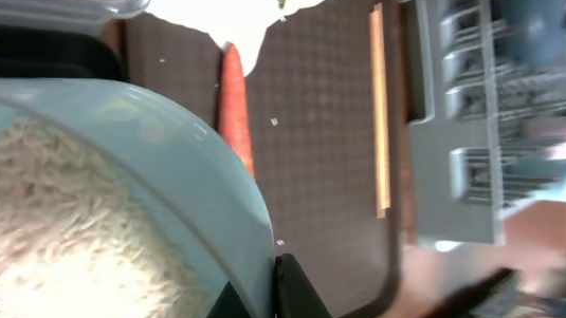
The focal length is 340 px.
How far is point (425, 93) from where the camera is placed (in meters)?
0.414

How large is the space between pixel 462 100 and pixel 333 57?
15.5 centimetres

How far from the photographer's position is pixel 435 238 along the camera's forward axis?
0.434 meters

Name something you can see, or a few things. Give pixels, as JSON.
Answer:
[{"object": "pale bowl", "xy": [86, 212]}]

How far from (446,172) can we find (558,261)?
601mm

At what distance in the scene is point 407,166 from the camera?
17.55 inches

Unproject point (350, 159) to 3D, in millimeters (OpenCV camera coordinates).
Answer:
(73, 0, 381)

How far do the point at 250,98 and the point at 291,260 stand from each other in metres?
0.230

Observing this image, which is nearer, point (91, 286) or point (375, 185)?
point (91, 286)

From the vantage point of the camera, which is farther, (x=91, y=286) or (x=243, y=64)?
(x=243, y=64)

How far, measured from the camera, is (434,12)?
39.3 cm

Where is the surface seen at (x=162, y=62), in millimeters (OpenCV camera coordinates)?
(-92, -73, 255)

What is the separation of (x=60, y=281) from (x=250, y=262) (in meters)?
0.092

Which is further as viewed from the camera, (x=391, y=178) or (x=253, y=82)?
(x=391, y=178)

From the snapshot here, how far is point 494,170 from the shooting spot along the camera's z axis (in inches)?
14.68

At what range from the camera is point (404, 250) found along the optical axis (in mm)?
448

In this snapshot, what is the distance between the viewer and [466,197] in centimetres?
40.1

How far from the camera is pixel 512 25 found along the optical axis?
440mm
